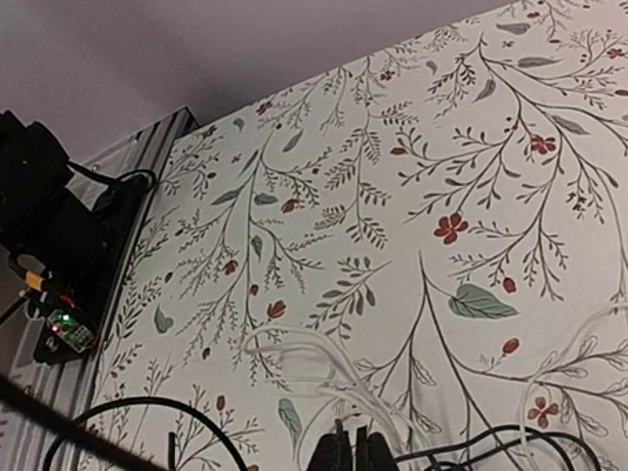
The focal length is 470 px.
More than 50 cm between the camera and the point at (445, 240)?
No.

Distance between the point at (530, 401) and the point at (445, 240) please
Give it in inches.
The distance is about 3.8 in.

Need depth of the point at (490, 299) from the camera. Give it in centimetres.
It's about 20.1 cm away.

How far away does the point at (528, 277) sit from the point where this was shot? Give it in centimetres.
Estimated at 19.8 cm.

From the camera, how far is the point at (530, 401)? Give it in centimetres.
That's 16.4 cm.

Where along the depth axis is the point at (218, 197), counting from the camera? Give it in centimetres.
I'd say 36.1 cm.

